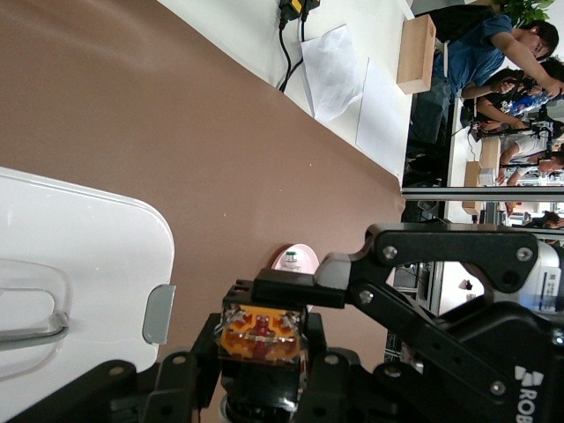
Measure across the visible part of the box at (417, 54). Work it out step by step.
Physical span ≈ 12.2 cm
Edges: (399, 52), (432, 56)
Apparent span = √((432 - 399)² + (56 - 52)²) = 33 px
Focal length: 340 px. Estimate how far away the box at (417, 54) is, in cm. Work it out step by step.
Depth = focal length × physical span / apparent span = 340 × 12.2 / 33 = 125.7 cm
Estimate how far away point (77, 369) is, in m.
0.309
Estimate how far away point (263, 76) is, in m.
0.707
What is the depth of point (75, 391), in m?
0.098
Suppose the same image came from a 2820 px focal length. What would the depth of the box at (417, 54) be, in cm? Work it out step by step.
Depth = focal length × physical span / apparent span = 2820 × 12.2 / 33 = 1042.5 cm
